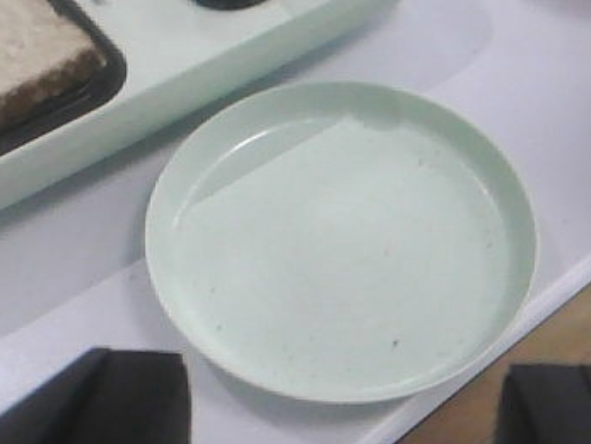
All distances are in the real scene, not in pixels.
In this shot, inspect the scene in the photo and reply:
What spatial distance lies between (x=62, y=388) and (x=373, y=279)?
30.4 centimetres

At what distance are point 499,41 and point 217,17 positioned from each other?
178 millimetres

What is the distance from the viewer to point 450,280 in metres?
0.396

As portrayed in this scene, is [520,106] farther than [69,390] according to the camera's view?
Yes

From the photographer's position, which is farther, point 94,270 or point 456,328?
point 94,270

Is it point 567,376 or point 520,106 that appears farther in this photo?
point 520,106

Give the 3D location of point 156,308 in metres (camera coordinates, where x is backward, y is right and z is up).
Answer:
(-0.399, -0.065, -0.040)

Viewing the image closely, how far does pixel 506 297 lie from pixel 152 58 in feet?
0.664

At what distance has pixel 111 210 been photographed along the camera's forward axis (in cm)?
43.0

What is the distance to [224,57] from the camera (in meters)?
0.414

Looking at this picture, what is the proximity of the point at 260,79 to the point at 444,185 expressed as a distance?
124mm

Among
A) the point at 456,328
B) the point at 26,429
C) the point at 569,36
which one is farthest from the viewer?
the point at 569,36

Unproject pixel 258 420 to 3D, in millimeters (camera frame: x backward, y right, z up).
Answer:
(-366, -16, -86)

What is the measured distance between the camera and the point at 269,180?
43.3 centimetres

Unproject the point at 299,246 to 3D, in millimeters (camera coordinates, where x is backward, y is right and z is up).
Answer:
(-410, 2, -12)

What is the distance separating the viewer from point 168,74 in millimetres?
401

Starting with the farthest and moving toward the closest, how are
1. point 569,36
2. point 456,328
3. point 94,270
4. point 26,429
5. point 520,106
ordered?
point 569,36, point 520,106, point 94,270, point 456,328, point 26,429

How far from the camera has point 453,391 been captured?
36.7cm

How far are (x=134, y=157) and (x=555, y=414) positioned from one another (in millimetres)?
374

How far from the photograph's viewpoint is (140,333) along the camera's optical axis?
392 mm

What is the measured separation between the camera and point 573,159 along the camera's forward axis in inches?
17.48

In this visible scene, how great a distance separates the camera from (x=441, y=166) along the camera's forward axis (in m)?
0.436

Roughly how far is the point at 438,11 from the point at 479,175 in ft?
0.445
